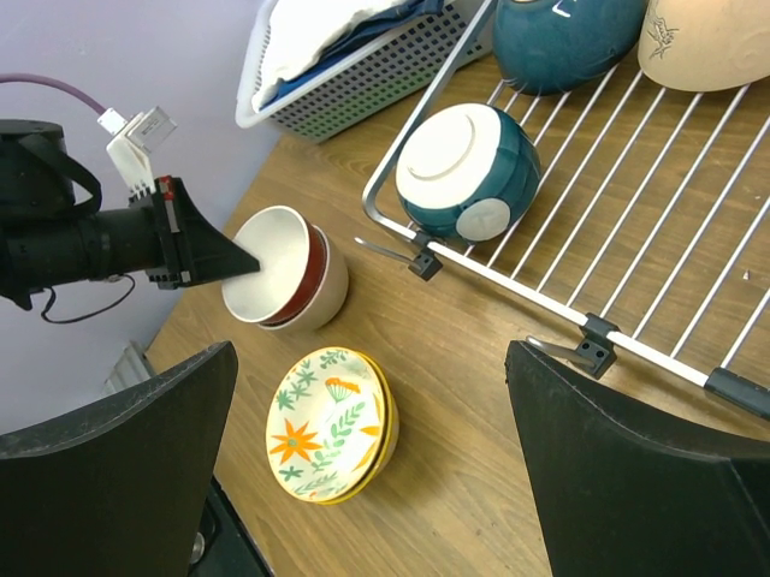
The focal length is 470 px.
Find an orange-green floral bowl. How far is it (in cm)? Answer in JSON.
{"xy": [327, 426], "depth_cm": 42.4}
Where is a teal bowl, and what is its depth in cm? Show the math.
Location: (472, 201)
Opposite edges: (418, 223), (517, 124)
Apparent span = √((517 - 418)² + (223 - 124)²) = 140 px
Real span ≈ 10.4 cm
Distance = focal length × real span / apparent span = 470 × 10.4 / 140 = 34.9 cm
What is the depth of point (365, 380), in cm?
40.8
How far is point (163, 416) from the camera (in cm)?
10.2
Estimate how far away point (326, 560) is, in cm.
40.2
